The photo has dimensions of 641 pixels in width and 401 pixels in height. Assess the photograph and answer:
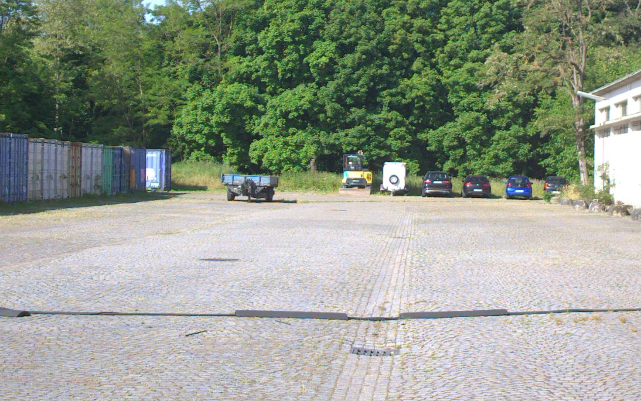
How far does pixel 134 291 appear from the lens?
1854 centimetres

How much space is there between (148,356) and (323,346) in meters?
1.92

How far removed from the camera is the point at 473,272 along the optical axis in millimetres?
23703

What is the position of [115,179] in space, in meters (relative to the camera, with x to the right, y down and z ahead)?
(-9.83, -1.01, 71.73)

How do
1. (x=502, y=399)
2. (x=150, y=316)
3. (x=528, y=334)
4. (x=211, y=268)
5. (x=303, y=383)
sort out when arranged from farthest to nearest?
(x=211, y=268) > (x=150, y=316) > (x=528, y=334) > (x=303, y=383) > (x=502, y=399)

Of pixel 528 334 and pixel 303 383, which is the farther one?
pixel 528 334

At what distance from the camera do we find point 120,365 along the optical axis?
11810 mm

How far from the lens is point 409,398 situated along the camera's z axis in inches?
420

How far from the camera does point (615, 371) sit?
466 inches

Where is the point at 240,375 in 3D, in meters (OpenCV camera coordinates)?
(-0.62, 1.34, 11.53)

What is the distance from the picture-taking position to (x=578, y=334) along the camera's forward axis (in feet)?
47.7

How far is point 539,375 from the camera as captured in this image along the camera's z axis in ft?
38.7

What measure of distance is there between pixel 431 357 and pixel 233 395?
9.95ft

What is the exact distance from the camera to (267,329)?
1480 centimetres

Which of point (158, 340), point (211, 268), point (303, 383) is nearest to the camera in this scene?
point (303, 383)

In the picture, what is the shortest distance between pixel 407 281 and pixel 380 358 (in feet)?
27.1

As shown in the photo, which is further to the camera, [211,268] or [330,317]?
[211,268]

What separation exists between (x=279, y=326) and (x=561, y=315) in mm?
3217

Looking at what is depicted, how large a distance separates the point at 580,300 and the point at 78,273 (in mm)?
7665

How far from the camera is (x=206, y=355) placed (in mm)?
12723

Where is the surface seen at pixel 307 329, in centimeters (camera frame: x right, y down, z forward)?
(-13, 129, 1512)

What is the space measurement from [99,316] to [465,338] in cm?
388

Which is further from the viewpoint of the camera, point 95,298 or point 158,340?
point 95,298
